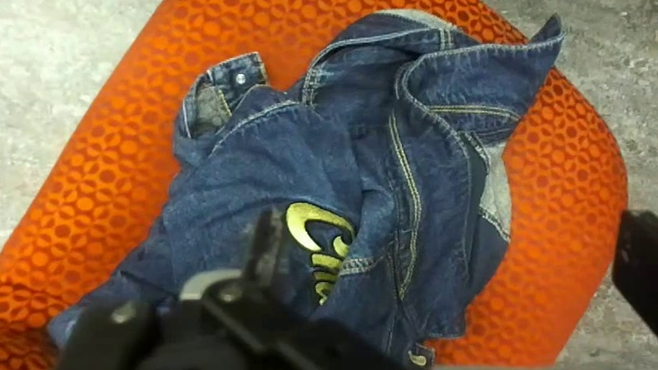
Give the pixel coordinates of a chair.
(112,160)
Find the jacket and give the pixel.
(279,160)
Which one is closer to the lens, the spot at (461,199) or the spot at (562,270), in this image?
I'd say the spot at (461,199).
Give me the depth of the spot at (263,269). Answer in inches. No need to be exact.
Depth: 5 inches.
